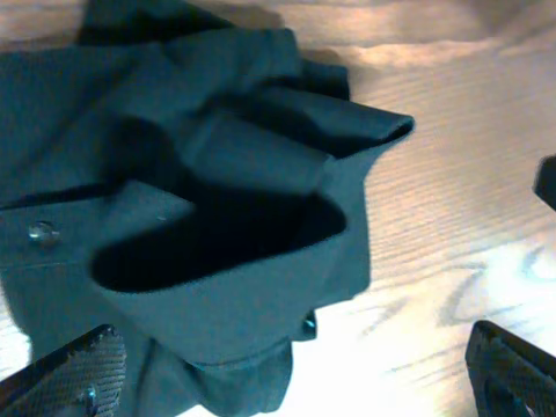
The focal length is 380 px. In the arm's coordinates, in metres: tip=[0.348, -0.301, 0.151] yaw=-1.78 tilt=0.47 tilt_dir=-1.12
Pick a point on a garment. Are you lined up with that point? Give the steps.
Garment: at (183, 145)
Spot straight below the gripper: (234, 274)
Gap right in the picture ≈ -0.011 m
Gap up in the picture ≈ 0.048 m
Picture right, in the arm's axes = (cos(yaw), sin(yaw)) = (cos(-1.78), sin(-1.78)) = (-0.208, -0.978)
Picture up, in the arm's axes = (-sin(yaw), cos(yaw)) = (0.978, -0.208)
Move = gap right × picture right + gap up × picture up = -0.011 × (-0.208, -0.978) + 0.048 × (0.978, -0.208) = (0.049, 0.001) m
Goal = tip + move = (0.348, -0.301) + (0.049, 0.001) = (0.397, -0.300) m
Length of the move = √(0.049² + 0.001²) = 0.049 m
Lined up (within 0.02 m)? 0.049 ≥ 0.02, so no
